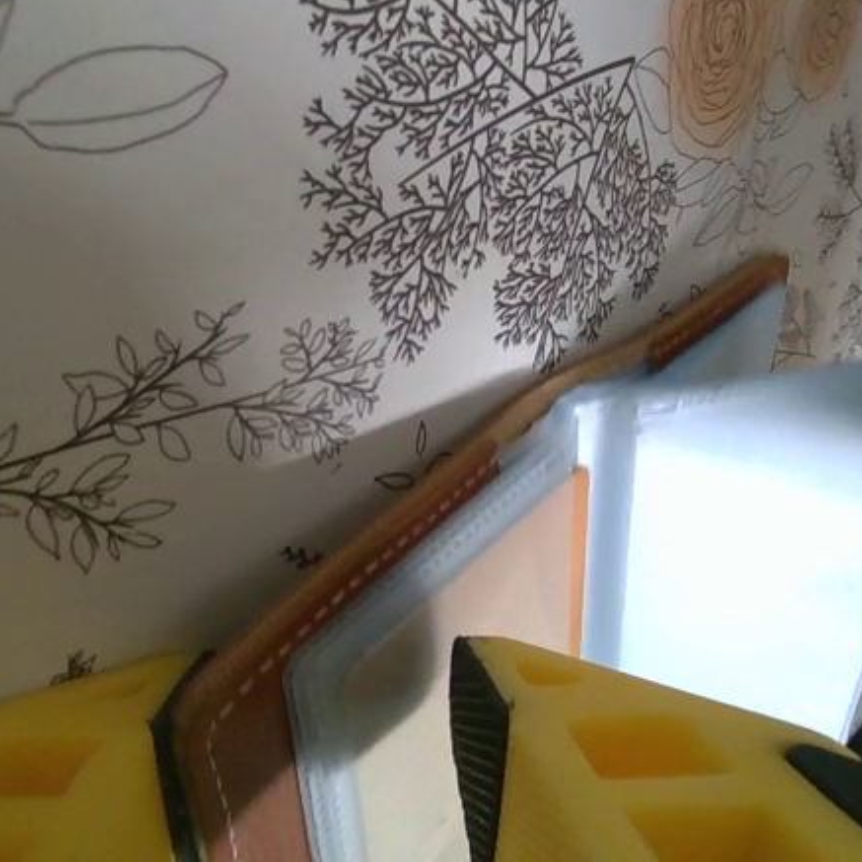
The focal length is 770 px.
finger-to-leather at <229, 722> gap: 0.016 m.
